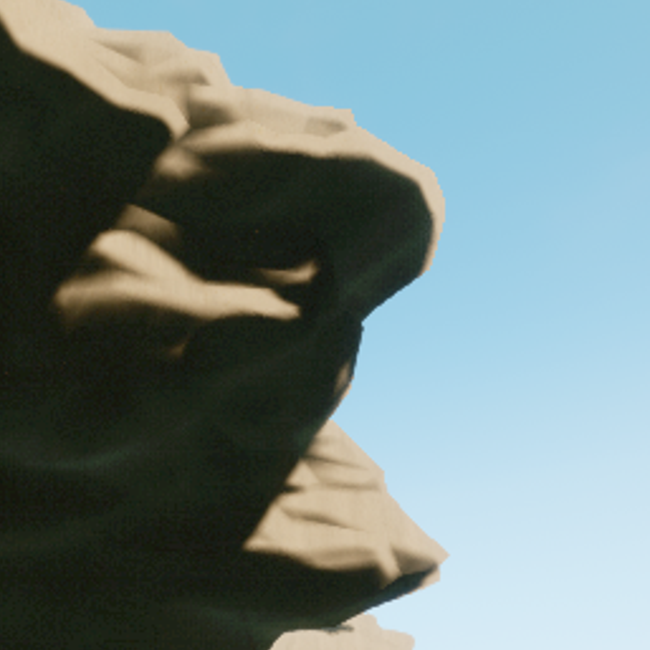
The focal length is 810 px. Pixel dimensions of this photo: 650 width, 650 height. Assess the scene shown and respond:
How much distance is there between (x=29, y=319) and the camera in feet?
27.0

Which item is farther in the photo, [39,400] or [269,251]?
[269,251]

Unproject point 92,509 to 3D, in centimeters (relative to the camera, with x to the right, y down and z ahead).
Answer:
(-283, 223, 931)

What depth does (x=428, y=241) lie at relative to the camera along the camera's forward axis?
10612mm

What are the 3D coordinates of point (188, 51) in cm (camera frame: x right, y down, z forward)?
(-152, -285, 909)

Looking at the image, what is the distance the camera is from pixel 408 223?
10.3 meters

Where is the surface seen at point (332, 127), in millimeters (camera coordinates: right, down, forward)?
(8, -2186, 9900)

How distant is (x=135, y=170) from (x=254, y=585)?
5.32 metres

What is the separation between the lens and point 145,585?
10.1 m

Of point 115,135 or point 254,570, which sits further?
point 254,570

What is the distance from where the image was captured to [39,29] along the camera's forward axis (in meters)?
7.94

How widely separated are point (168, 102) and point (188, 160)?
2.01ft

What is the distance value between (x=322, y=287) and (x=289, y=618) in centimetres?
462

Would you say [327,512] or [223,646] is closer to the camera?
[327,512]

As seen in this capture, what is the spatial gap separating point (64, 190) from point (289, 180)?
2524mm

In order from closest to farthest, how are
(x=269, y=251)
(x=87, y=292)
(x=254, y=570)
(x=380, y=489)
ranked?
1. (x=87, y=292)
2. (x=269, y=251)
3. (x=254, y=570)
4. (x=380, y=489)

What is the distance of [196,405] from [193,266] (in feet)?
5.17

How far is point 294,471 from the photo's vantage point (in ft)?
34.5

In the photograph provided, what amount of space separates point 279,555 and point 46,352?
13.0ft

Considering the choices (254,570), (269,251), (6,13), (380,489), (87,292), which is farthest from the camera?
(380,489)

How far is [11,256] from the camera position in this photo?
26.9 ft

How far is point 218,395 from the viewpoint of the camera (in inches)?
372

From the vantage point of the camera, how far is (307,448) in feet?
35.4
